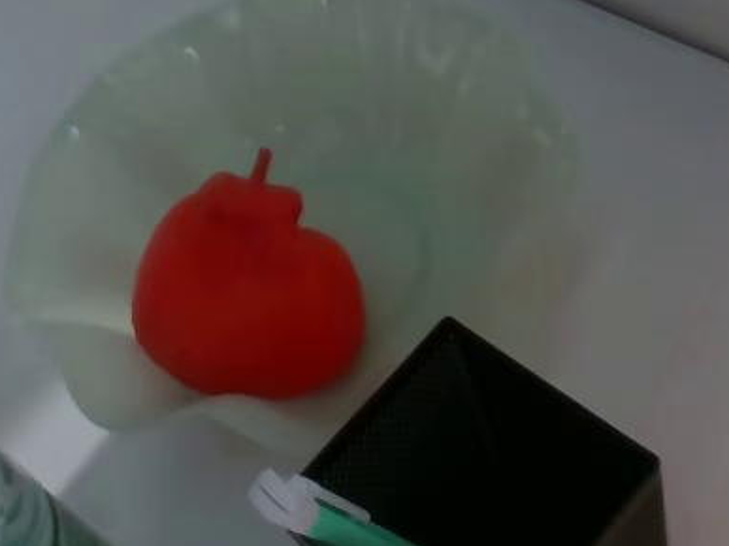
The point at column 176, row 183 to the point at column 701, row 153, how far? In meters, please. Format: JSON
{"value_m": 0.222}
which one closer to camera, the point at column 326, row 531 or the point at column 658, row 93? Format: JSON
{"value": "point at column 326, row 531"}
Let me know the depth of the point at column 176, row 183. In meters, please. Format: JSON
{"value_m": 0.496}
How far from the camera would you say the point at column 701, row 153 is? In meters, please. Format: JSON
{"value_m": 0.463}
